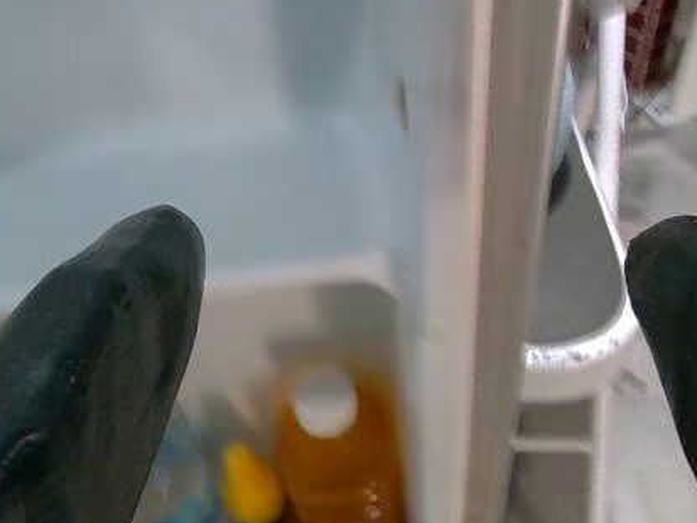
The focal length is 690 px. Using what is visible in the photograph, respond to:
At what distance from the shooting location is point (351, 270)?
0.606ft

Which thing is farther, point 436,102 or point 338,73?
point 338,73

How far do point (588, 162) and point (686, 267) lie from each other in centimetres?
46.8

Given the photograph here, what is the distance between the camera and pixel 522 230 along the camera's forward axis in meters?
0.167

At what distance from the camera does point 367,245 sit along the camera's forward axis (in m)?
0.180

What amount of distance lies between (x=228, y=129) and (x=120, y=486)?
162 millimetres

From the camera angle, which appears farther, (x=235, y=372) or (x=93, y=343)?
(x=235, y=372)

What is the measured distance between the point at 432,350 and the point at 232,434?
201 millimetres

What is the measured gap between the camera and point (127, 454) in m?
0.074

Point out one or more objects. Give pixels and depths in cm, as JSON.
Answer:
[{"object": "bigger orange bottle", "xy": [329, 473], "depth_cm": 35.2}, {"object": "white rack", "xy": [589, 312], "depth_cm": 43.7}]

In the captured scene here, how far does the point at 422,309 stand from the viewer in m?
0.196

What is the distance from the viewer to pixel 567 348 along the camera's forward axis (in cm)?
42.1

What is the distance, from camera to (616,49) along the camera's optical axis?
56.2cm

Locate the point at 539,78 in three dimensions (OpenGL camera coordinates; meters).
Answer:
(0.039, 0.037, -0.136)

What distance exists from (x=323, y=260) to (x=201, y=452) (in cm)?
22.5

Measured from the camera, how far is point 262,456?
14.61 inches

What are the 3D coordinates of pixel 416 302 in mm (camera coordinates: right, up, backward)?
(19, -12, -197)

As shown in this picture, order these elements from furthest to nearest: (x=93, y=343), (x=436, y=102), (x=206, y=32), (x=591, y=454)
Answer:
(x=591, y=454)
(x=206, y=32)
(x=436, y=102)
(x=93, y=343)
